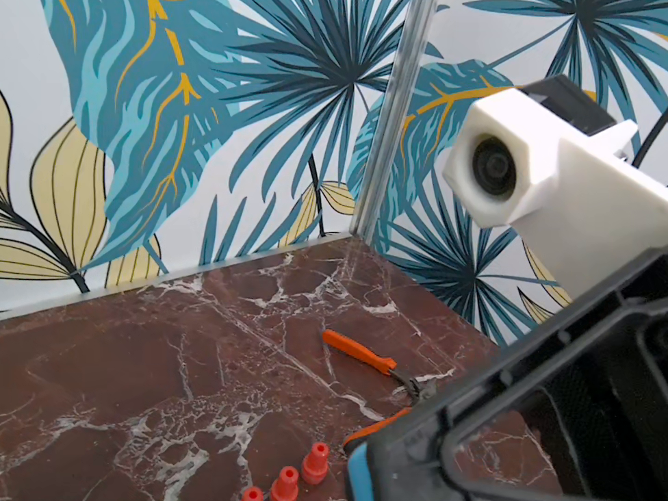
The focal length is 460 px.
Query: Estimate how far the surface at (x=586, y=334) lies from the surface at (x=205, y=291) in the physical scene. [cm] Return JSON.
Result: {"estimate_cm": 63.9}
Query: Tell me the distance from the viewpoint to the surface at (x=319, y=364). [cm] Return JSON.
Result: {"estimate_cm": 61.1}
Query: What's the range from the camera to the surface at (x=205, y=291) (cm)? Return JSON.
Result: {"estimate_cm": 68.2}
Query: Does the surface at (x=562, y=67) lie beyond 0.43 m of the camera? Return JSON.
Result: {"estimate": true}
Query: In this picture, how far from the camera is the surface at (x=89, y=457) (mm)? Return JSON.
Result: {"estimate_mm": 434}
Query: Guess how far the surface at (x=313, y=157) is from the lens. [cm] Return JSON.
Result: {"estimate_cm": 83.1}
